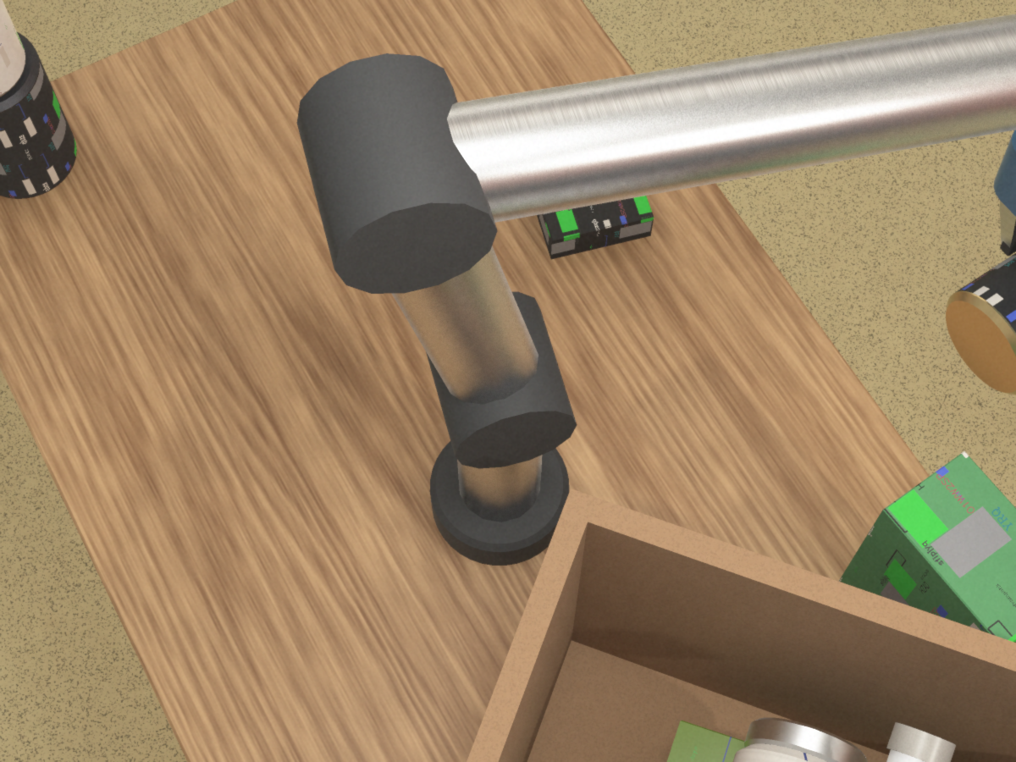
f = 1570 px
**Question:** Of the two, the surface at column 459, row 509 and the surface at column 969, row 163, which is closest to the camera? Tell me briefly.
**Answer:** The surface at column 459, row 509, it seems.

**Question:** Between the surface at column 199, row 65 and the surface at column 720, row 700, which is further from where the shot was taken? Tell me briefly.
**Answer:** The farther one is the surface at column 199, row 65.

**Question:** Can you tell how much farther the camera is from the surface at column 597, row 749 than from the surface at column 797, row 147? Tell me briefly.
**Answer:** About 28.4 cm further away.

